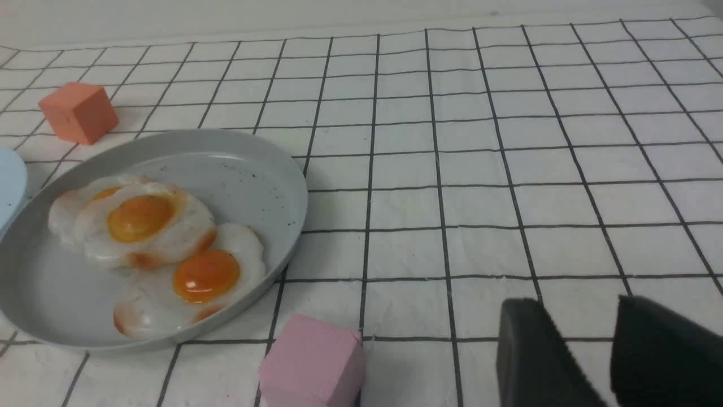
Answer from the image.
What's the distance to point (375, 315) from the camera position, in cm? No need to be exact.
Roughly 28 cm.

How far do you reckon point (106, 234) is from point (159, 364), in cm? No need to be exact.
Roughly 10 cm.

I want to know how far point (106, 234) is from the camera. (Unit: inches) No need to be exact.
Roughly 12 in.

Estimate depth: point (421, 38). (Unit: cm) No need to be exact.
Roughly 52 cm.

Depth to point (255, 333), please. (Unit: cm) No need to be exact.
Roughly 27 cm.

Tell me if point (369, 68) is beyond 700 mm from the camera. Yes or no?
No.

